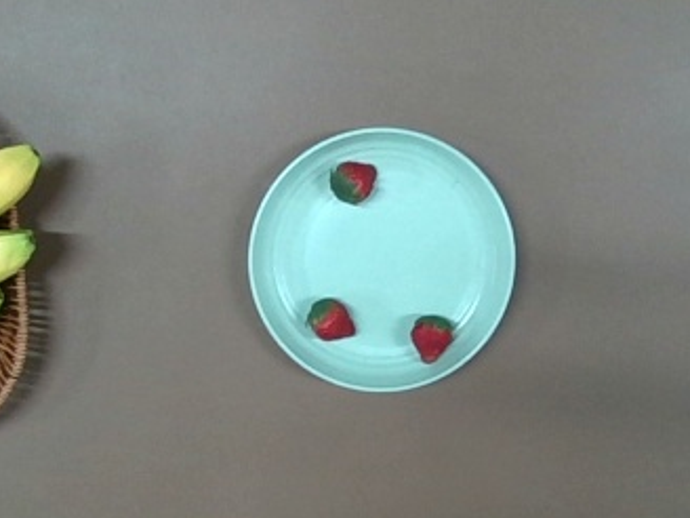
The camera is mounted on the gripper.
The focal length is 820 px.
| can see the strawberries | Yep. |
| depth reading for pixel 238,215 | 24.9 inches. |
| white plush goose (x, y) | No white plush goose visible. |
| the plate at 409,251 distance to camera | 24.7 inches. |
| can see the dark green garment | Nope. |
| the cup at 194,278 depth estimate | Not in view. |
| distance camera to pixel 312,121 | 24.4 inches. |
